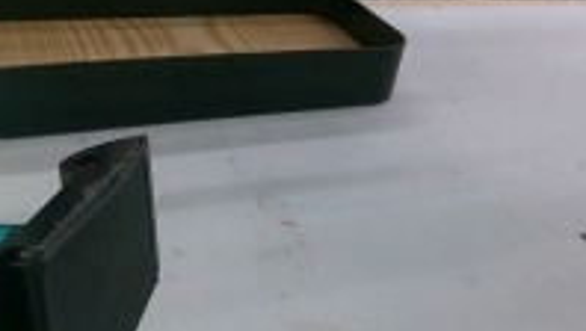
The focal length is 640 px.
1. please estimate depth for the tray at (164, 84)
273 millimetres.
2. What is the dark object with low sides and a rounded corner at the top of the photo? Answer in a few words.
A shallow tray
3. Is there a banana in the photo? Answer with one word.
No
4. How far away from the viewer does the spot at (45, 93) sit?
256 millimetres.
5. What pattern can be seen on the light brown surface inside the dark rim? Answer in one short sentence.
It has a wood-grain pattern with darker streaks.
